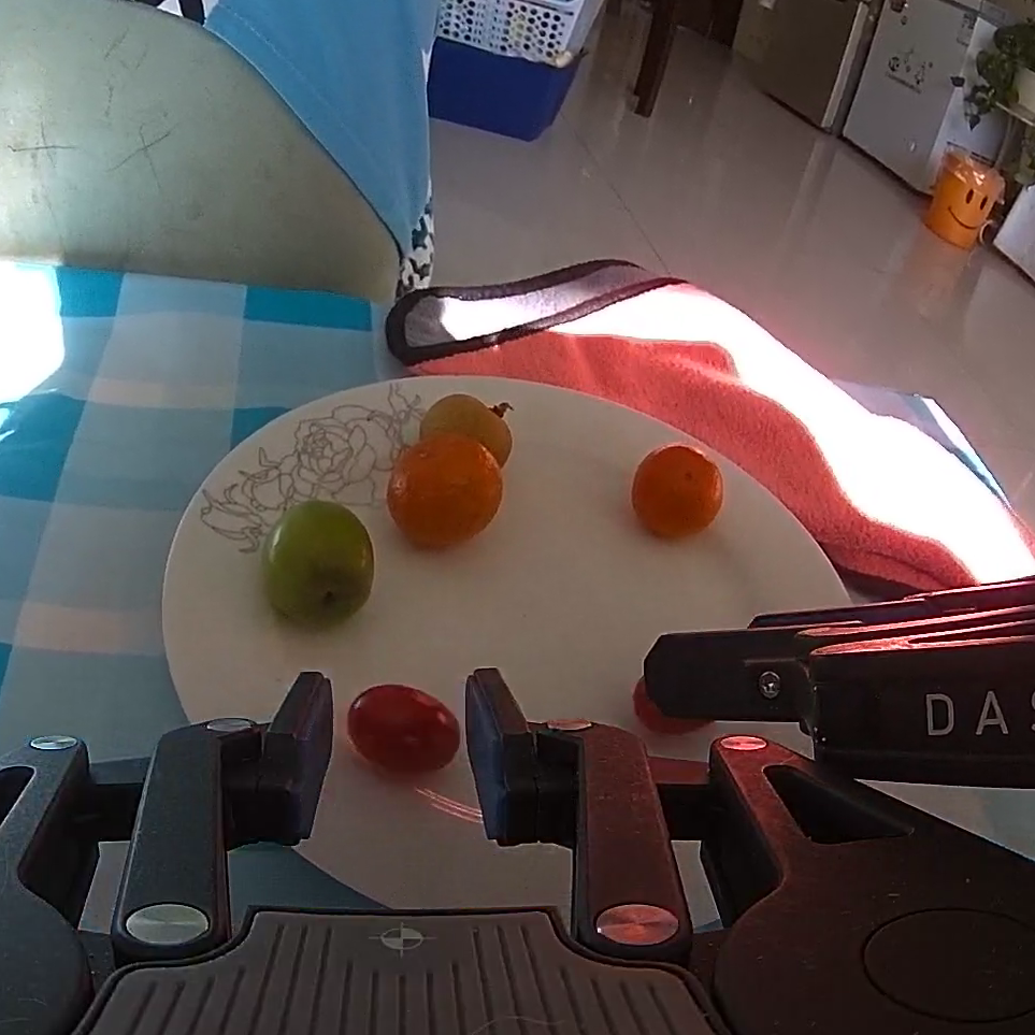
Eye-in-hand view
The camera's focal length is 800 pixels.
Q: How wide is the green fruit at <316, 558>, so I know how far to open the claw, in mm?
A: 28 mm
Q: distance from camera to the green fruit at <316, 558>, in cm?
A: 20.0 cm
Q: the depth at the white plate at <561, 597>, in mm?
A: 229 mm
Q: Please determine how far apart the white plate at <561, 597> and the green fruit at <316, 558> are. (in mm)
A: 75 mm
